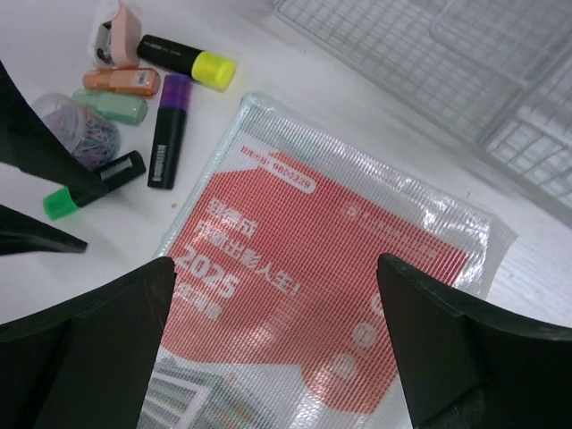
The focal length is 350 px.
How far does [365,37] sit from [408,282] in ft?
0.836

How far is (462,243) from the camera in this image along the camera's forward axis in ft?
0.829

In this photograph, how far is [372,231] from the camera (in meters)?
0.269

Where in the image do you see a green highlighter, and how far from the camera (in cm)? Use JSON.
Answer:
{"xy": [62, 203], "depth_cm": 32.6}

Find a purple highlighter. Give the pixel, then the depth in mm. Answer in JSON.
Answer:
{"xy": [169, 130], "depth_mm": 313}

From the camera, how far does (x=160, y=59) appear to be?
330 mm

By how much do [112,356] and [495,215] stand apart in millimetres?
254

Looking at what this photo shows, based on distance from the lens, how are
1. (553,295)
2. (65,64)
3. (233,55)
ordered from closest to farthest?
(553,295)
(233,55)
(65,64)

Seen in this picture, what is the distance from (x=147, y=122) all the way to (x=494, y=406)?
34.4 centimetres

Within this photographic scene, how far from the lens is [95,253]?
327 millimetres

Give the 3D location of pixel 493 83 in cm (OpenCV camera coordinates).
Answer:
(15.6, -10.1, 26.5)

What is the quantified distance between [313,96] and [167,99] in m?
0.131

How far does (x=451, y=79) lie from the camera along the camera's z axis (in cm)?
27.3

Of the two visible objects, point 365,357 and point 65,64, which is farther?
point 65,64

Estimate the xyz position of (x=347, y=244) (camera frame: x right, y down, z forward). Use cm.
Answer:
(4.6, 2.1, 27.2)

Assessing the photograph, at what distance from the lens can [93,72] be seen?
1.143 feet

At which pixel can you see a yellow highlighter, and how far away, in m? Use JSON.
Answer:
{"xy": [183, 59], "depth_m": 0.318}

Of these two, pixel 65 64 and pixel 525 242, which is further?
pixel 65 64

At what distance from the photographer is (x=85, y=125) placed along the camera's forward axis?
0.300 metres

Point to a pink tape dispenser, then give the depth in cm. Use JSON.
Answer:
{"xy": [112, 26], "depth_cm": 33.4}

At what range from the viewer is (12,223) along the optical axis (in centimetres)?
20.0
